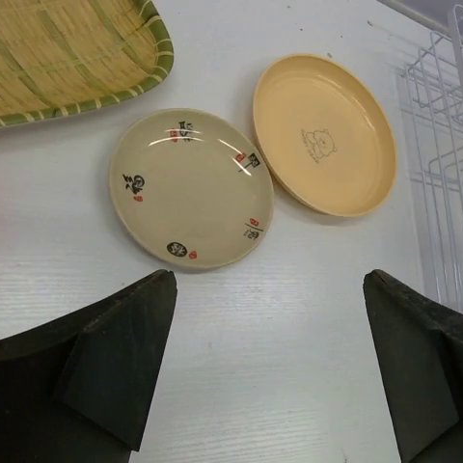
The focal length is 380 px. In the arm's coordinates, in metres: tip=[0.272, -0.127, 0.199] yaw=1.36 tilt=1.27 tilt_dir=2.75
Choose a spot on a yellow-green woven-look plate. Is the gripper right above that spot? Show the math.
Yellow-green woven-look plate: at (53, 58)
Going straight down, the gripper lands at: (160, 324)
Error right in the picture ~ -0.110 m
Error up in the picture ~ 0.207 m
Picture right, in the arm's axes = (cos(yaw), sin(yaw)) = (cos(1.36), sin(1.36)) = (0.209, 0.978)
Picture up, in the arm's axes = (-sin(yaw), cos(yaw)) = (-0.978, 0.209)
Move = error right * picture right + error up * picture up = -0.110 * (0.209, 0.978) + 0.207 * (-0.978, 0.209) = (-0.225, -0.064) m
Goal = tip + move = (0.272, -0.127) + (-0.225, -0.064) = (0.047, -0.191) m
Distance to move = sqrt((-0.225)**2 + (-0.064)**2) = 0.234 m
Lined up (within 0.02 m)? 0.234 >= 0.02, so no
